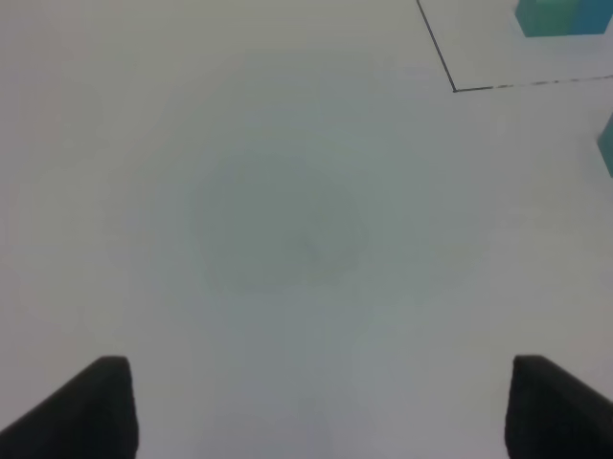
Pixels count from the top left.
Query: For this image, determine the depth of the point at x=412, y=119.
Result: It's about 0.513 m away.
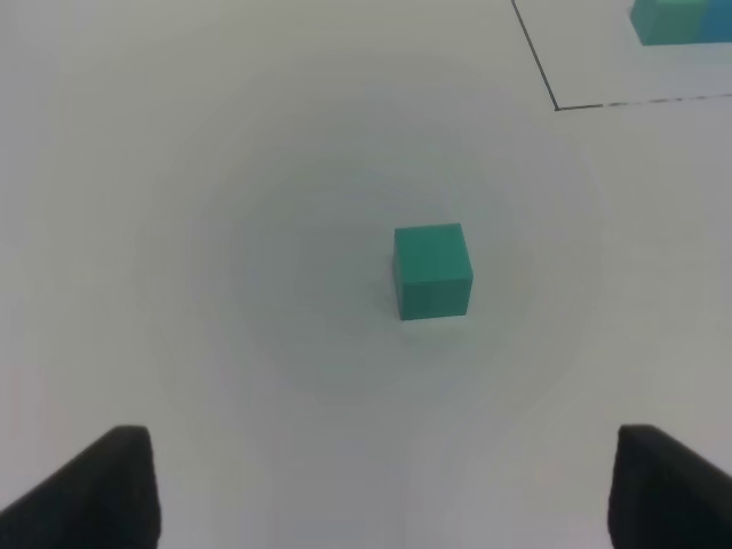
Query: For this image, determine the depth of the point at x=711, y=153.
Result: It's about 0.505 m away.
